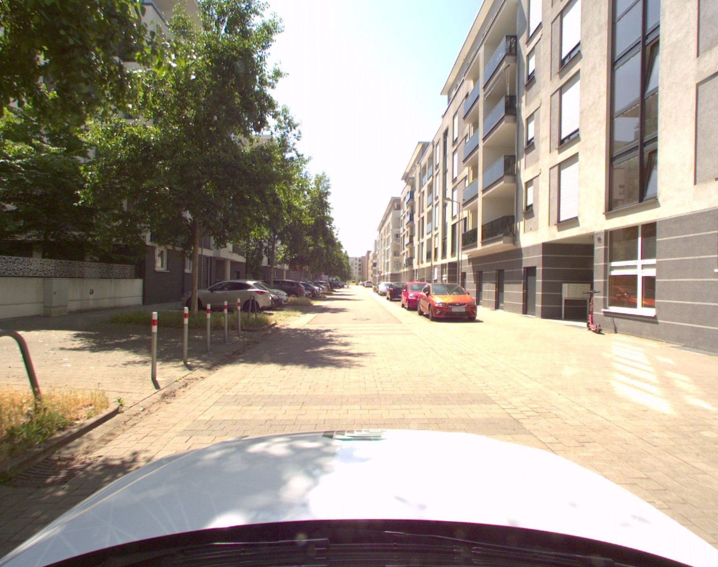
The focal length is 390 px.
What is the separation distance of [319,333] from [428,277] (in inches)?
1224

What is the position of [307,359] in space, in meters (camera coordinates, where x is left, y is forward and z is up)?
(1.04, 7.82, -1.49)

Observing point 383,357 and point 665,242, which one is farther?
point 665,242

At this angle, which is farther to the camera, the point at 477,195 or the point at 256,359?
the point at 477,195

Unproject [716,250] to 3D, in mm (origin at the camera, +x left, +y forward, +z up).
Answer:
(-7464, 8430, 671)

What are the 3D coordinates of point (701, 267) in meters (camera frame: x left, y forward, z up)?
(-7.43, 8.77, 0.34)

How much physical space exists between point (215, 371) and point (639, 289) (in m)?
10.9

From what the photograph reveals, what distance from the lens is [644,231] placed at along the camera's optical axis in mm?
12216

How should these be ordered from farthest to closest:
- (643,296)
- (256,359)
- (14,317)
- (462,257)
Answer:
1. (462,257)
2. (14,317)
3. (643,296)
4. (256,359)

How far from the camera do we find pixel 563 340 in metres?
10.0

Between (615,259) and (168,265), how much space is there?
20941 mm

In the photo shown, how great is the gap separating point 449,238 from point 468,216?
5337 mm

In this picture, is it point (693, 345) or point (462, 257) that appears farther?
point (462, 257)

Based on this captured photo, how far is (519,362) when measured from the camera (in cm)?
737

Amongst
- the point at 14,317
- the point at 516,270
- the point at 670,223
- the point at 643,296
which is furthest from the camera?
the point at 516,270

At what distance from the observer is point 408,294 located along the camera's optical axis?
68.8ft

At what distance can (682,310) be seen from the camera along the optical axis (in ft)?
30.5

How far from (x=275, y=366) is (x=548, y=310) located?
12.8 meters

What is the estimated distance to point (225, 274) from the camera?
108 feet

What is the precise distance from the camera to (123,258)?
17931 millimetres

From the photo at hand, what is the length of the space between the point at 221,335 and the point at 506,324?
950 centimetres

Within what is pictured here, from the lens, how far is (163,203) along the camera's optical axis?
10843mm

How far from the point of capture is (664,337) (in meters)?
9.82
